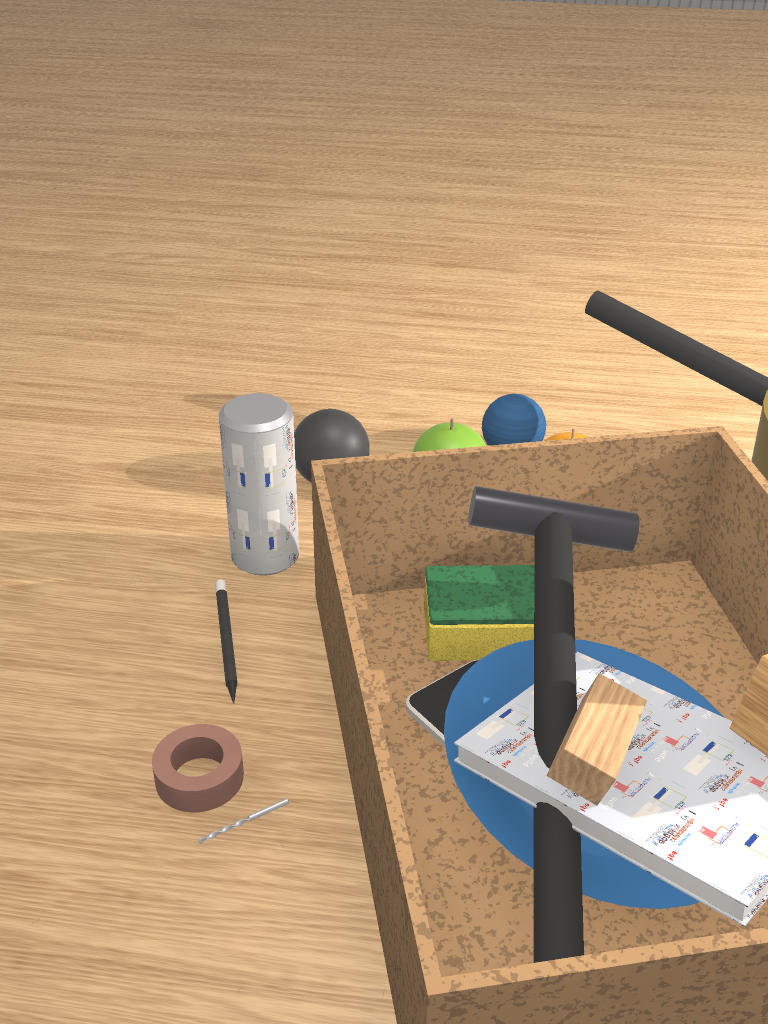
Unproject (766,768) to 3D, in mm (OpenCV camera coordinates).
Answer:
(206, 138, 599)

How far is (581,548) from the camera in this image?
84.1 cm

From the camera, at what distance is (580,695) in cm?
66.0

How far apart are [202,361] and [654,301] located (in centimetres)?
51.9

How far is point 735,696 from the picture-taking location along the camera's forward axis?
74.5 cm

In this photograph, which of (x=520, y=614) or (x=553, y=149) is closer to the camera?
(x=520, y=614)

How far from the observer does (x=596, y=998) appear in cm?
46.4

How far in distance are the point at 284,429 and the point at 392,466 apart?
82 millimetres

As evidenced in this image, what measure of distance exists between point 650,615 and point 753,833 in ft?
0.89

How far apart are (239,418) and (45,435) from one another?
12.40 inches

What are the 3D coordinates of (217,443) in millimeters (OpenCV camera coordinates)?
(-151, -62, 1009)

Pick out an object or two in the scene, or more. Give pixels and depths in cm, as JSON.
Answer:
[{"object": "sponge", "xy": [477, 609], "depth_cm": 75.5}]

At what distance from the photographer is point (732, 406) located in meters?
1.07

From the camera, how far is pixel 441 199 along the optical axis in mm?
1540

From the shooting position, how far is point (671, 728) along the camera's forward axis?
631 mm

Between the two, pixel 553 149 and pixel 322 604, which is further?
pixel 553 149

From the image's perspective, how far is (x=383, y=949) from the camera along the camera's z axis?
1.929 ft

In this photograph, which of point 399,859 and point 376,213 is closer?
point 399,859
